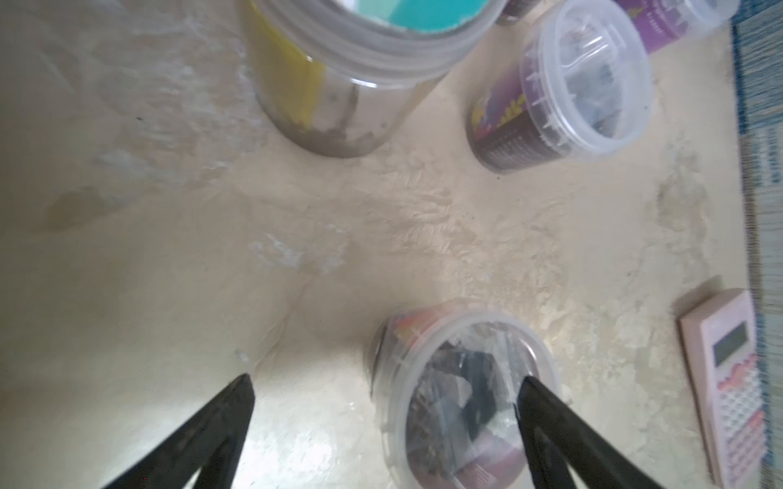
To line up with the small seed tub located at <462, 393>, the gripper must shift right.
